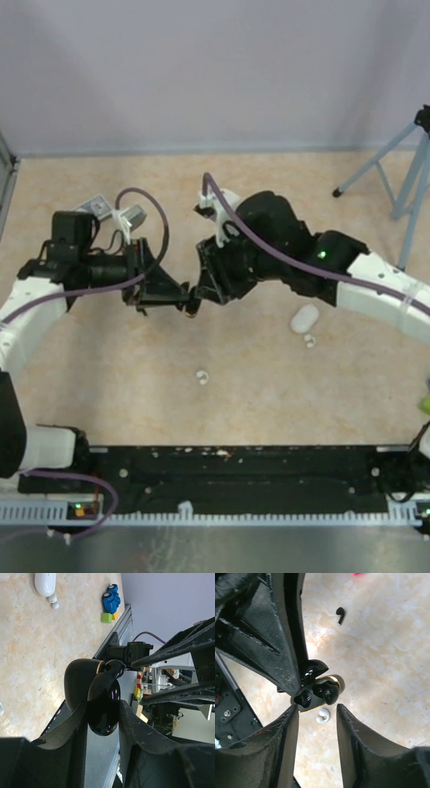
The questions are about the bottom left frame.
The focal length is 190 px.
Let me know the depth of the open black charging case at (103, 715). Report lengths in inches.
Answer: About 5.1in.
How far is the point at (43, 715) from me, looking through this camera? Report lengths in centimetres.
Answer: Looks like 38.2cm.
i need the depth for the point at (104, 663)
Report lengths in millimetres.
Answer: The point at (104, 663) sits about 144mm away.
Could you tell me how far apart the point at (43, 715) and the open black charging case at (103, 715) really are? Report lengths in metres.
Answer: Straight line: 0.285m.
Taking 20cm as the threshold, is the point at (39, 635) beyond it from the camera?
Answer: Yep.
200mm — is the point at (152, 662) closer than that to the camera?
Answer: Yep.
